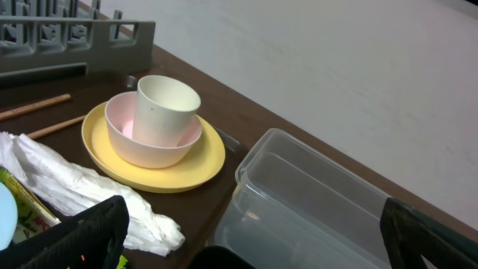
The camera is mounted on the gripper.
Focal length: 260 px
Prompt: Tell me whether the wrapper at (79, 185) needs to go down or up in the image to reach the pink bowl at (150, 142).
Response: Up.

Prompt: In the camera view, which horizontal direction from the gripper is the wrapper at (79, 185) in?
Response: Left.

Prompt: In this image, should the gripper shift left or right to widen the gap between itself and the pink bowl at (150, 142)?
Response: Right.

